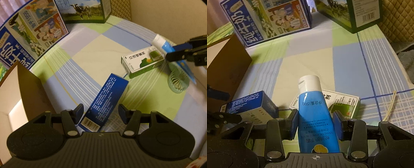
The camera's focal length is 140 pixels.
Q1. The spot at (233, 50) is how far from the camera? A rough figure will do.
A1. Somewhere near 15 in.

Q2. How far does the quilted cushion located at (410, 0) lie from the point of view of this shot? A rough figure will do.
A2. Maybe 17 in.

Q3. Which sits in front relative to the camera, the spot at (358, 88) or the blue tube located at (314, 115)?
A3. The blue tube located at (314, 115), by the look of it.

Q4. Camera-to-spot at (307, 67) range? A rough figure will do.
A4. About 14 in from the camera.

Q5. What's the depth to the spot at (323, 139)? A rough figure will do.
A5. 5 in.

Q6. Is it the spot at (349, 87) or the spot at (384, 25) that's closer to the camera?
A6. Pretty sure it's the spot at (349, 87).

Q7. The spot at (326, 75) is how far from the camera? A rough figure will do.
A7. About 13 in from the camera.

